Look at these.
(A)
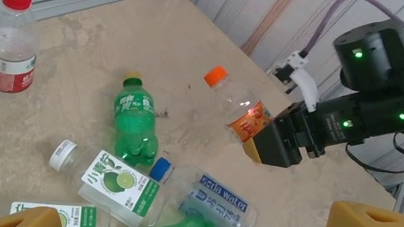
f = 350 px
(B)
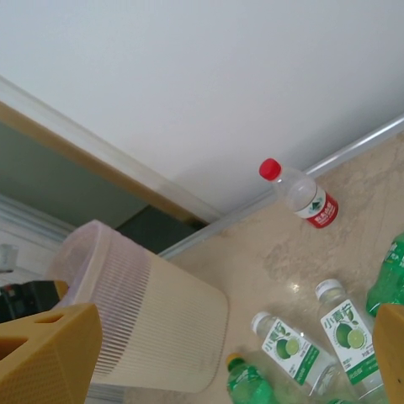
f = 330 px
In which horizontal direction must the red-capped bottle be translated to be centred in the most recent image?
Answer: left
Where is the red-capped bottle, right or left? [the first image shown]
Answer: left
